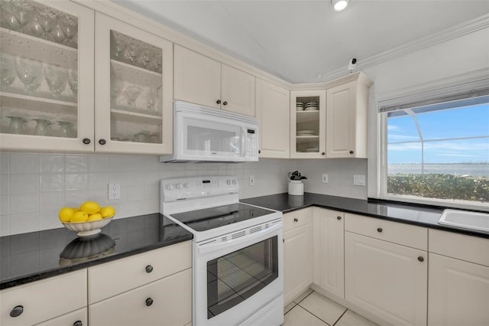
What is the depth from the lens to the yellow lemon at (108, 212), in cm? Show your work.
Edge pixels: (99, 211), (115, 211)
Actual span parallel to the image plane ≈ 9.1 cm
Apparent span = 115 - 99 = 16 px
Focal length ≈ 200 px
Distance from the camera = focal length * actual span / apparent span = 200 * 9.1 / 16 = 113.8 cm
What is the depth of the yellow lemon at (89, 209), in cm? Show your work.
Edge pixels: (79, 208), (100, 208)
Actual span parallel to the image plane ≈ 11.7 cm
Apparent span = 100 - 79 = 21 px
Distance from the camera = focal length * actual span / apparent span = 200 * 11.7 / 21 = 111.4 cm
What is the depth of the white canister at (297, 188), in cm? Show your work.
Edge pixels: (287, 187), (304, 187)
Actual span parallel to the image plane ≈ 20.3 cm
Apparent span = 304 - 287 = 17 px
Distance from the camera = focal length * actual span / apparent span = 200 * 20.3 / 17 = 238.8 cm
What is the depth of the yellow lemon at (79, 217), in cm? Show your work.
Edge pixels: (71, 217), (88, 216)
Actual span parallel to the image plane ≈ 9.3 cm
Apparent span = sqrt((88 - 71)^2 + (217 - 216)^2) = 17 px
Distance from the camera = focal length * actual span / apparent span = 200 * 9.3 / 17 = 109.4 cm
